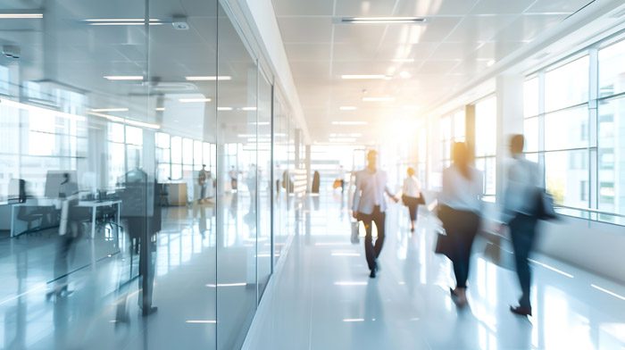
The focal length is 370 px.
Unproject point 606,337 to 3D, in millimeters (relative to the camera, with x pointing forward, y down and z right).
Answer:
(3428, 1502, 2727)

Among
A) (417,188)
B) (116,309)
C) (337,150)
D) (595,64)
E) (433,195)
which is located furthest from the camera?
(337,150)

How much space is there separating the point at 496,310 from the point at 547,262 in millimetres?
3039

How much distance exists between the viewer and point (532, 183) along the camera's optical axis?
3.80m

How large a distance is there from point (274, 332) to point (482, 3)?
4622 mm

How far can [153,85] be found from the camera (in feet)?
19.9

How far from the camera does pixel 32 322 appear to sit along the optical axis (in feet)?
15.1

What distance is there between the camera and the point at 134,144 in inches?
218

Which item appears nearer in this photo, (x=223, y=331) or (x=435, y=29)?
(x=223, y=331)

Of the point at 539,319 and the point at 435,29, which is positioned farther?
the point at 435,29

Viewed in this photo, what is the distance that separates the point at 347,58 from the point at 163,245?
6.47 meters

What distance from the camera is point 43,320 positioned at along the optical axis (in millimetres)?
4527

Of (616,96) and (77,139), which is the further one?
(77,139)

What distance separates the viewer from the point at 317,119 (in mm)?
15898

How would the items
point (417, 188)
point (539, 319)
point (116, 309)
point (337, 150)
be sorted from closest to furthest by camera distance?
point (539, 319) < point (116, 309) < point (417, 188) < point (337, 150)

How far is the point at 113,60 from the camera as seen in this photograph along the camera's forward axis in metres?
10.4

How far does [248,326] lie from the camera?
3479 mm

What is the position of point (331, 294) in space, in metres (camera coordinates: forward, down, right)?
(4.62, 1.49, 0.24)

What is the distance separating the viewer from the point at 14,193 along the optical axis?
8.98ft

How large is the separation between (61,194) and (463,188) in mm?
7776

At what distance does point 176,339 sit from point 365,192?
10.1ft

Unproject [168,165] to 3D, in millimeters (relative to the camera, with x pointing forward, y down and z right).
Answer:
(6457, -164, -2518)

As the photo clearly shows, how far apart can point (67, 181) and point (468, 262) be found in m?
7.29
